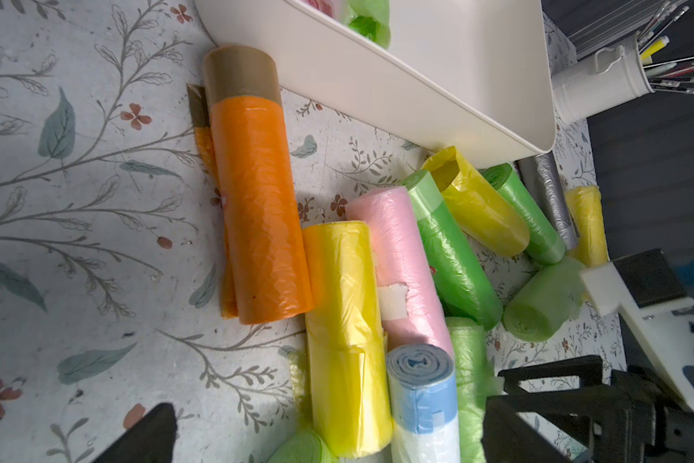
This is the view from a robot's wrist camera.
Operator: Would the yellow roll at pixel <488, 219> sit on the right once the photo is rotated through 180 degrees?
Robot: no
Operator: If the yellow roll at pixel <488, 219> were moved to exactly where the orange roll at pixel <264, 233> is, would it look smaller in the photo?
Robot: no
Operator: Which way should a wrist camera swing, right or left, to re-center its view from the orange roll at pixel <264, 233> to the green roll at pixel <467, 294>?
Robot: right
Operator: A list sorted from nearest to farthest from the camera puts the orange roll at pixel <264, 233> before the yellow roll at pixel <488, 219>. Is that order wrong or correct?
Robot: correct
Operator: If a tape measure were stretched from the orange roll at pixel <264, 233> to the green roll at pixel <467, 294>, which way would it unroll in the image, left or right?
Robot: right
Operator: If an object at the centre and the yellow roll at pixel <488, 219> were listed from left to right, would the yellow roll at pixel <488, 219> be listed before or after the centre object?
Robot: after
